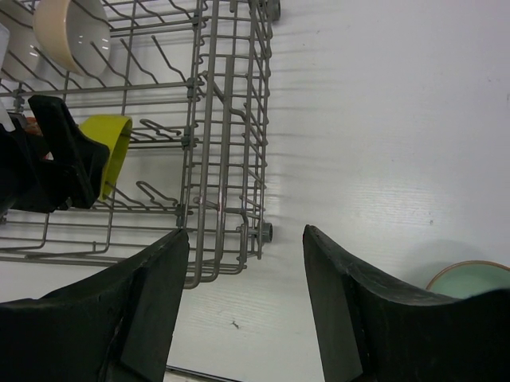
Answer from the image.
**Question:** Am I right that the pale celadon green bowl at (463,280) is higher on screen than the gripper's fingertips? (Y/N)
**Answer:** N

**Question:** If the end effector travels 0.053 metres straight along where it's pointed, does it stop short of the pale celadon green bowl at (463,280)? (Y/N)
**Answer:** Y

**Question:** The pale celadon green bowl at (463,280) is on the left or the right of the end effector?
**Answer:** right

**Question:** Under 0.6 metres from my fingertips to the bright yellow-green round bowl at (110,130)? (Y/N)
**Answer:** Y

